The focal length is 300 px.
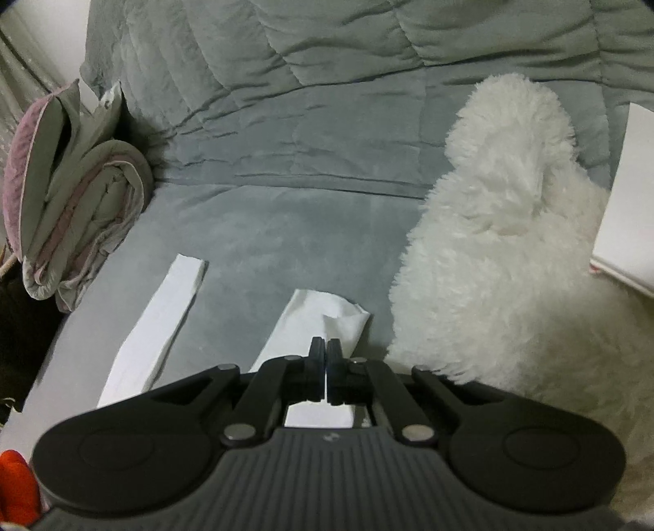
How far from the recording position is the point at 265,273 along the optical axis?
0.265 meters

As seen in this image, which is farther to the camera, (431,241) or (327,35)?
(327,35)

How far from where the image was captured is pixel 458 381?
8.3 cm

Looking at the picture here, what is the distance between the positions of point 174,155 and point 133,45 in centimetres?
28.4

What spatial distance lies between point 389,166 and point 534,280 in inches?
6.91

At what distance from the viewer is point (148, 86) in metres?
0.467

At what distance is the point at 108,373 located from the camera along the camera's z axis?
33.1 centimetres

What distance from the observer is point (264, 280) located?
260 mm

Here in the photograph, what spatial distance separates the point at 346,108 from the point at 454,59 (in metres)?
0.107

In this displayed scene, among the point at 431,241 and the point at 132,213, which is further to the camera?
the point at 132,213

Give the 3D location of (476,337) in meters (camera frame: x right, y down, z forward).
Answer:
(0.045, 0.021, 0.085)

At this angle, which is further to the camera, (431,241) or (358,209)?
(358,209)

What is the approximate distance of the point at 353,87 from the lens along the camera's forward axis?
225 mm

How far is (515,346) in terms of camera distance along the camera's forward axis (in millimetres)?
75

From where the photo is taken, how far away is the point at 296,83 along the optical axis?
26.0 cm

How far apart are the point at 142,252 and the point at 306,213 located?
39.4cm

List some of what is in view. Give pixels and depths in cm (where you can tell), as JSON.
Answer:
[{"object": "folded pink-grey quilt", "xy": [70, 204]}, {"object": "quilted grey cover", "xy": [327, 102], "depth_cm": 25.0}]

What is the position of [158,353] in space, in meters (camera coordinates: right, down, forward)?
(-0.182, 0.089, 0.278)
